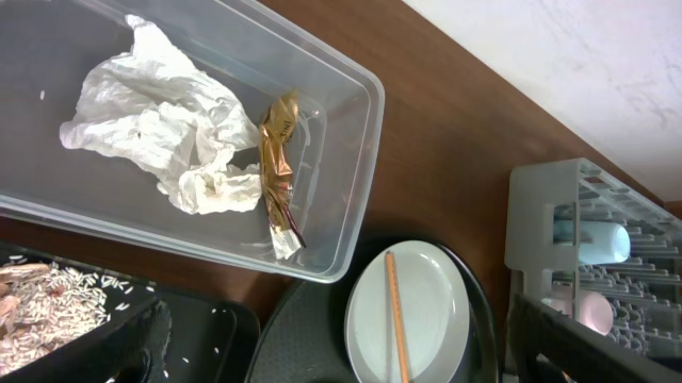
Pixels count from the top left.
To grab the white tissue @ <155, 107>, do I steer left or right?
left
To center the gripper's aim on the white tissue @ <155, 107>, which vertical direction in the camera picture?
up
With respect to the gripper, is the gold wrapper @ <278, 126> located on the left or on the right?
left
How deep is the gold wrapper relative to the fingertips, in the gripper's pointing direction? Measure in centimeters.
25.2
